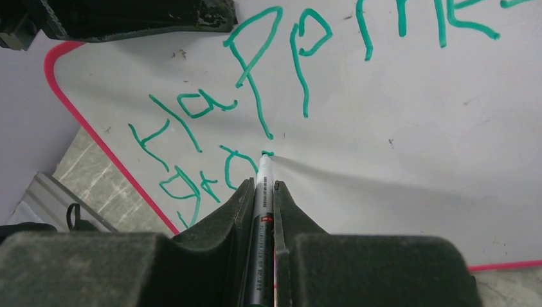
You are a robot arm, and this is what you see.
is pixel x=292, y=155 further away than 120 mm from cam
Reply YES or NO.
YES

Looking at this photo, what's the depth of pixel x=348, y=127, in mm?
The depth is 173 mm.

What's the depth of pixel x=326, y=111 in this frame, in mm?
Looks like 169 mm.

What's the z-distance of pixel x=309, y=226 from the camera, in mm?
87 mm or so.

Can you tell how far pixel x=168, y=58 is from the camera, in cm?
Roughly 16.7 cm from the viewpoint.

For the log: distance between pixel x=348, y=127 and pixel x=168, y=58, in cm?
Straight line: 11.7 cm.

